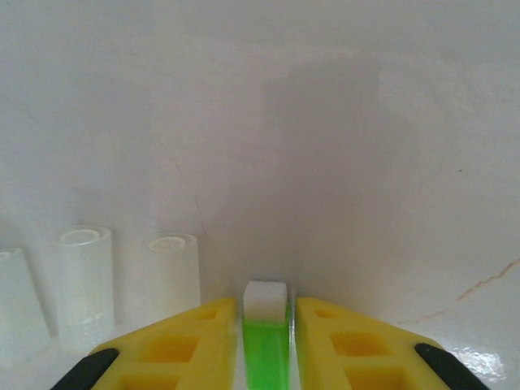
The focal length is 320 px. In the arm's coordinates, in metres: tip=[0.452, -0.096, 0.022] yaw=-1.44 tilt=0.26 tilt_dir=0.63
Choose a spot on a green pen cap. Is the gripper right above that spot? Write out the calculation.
Green pen cap: at (266, 350)
Spot straight below the gripper: (265, 313)
Error right in the picture ≈ 0.001 m
Error up in the picture ≈ -0.005 m
Picture right, in the arm's axes = (cos(yaw), sin(yaw)) = (cos(-1.44), sin(-1.44)) = (0.130, -0.991)
Picture up, in the arm's axes = (-sin(yaw), cos(yaw)) = (0.991, 0.130)
Move = error right × picture right + error up × picture up = 0.001 × (0.130, -0.991) + (-0.005) × (0.991, 0.130) = (-0.005, -0.002) m
Target = tip + move = (0.452, -0.096) + (-0.005, -0.002) = (0.447, -0.098) m
Distance to move = √((-0.005)² + (-0.002)²) = 0.005 m
Lined up (within 0.02 m)? 0.005 < 0.02, so yes
